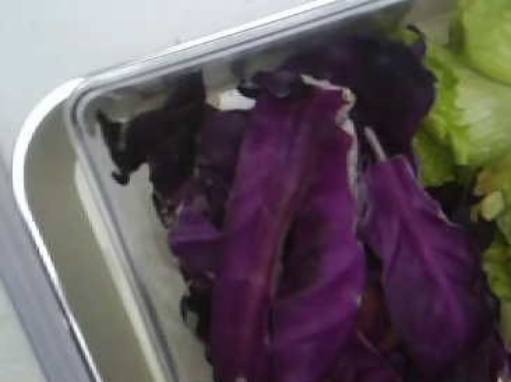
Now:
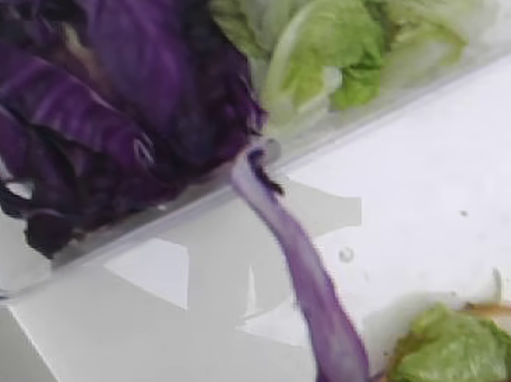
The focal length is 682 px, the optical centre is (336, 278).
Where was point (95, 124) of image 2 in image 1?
[351, 360]
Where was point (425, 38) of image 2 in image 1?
out of view
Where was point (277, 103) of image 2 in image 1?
out of view
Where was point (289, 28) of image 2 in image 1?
out of view
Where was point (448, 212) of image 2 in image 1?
out of view
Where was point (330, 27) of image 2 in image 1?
out of view
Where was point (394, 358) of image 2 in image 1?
out of view
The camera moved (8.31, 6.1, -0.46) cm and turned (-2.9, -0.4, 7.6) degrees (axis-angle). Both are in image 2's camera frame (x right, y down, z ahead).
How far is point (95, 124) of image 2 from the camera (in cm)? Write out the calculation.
In image 1: (351, 360)
Lens distortion: small
With the camera's turn undone = (351, 360) rotated by (2.9, 0.4, -7.6) degrees = (364, 322)
Parallax in x = 364 - 95 = 269 px
Pixels from centre = 364 - 336 = 28 px
Depth = (focal length * move right - pixels from centre * move ahead) / parallax = (682 * 8.31 - 28 * (-0.46)) / 269 = (5667.42 - (-12.88)) / 269 = 5680.3 / 269 = 21.1 cm
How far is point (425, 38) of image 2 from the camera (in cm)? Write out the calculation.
In image 1: out of view, so can't triangulate
Depth ≈ 22.6 cm
